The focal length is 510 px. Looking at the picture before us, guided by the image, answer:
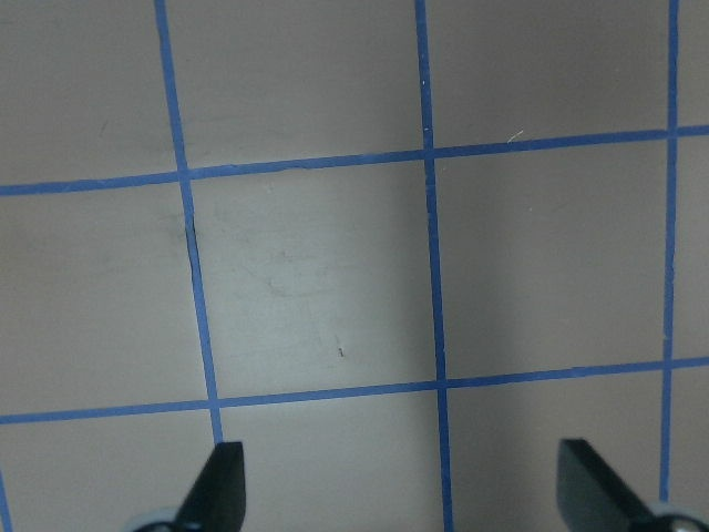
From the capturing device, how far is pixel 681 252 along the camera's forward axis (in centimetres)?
52.2

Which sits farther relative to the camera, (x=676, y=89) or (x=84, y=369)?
(x=84, y=369)

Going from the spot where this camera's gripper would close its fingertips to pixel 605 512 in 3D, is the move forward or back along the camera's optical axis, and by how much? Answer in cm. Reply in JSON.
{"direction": "back", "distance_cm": 4.3}

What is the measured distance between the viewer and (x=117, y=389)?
0.53 metres

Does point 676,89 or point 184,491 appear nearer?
point 676,89

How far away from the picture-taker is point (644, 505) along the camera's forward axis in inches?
4.43

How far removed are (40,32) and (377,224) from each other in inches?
14.30

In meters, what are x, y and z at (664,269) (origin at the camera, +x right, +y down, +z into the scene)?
(0.313, 0.005, 0.525)

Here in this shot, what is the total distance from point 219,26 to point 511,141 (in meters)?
0.30

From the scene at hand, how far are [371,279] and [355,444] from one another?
18.1 cm

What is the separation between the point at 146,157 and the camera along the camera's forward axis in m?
0.50

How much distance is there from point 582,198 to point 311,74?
292 millimetres

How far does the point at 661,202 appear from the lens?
1.686ft

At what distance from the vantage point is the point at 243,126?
494 millimetres

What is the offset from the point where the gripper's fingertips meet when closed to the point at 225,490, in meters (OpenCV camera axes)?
(-0.045, -0.003, -0.035)

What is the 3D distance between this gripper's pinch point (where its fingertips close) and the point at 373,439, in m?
0.41

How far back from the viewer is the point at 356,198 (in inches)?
19.97

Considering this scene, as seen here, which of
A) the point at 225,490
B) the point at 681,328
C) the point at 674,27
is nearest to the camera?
the point at 225,490

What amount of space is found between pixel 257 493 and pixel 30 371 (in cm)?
26.9

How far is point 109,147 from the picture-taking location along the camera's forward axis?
49.4cm

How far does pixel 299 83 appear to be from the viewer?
1.602ft

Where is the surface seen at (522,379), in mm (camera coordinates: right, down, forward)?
(172, 121, 541)

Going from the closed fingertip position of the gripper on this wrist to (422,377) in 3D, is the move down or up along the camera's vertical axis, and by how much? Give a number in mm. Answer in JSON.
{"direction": "down", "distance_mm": 60}

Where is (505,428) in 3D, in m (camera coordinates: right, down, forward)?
(0.157, 0.175, 0.549)

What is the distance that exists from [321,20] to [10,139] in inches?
12.57

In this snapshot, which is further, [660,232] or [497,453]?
[497,453]

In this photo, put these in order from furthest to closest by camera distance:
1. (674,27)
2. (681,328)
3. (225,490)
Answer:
(681,328) → (674,27) → (225,490)
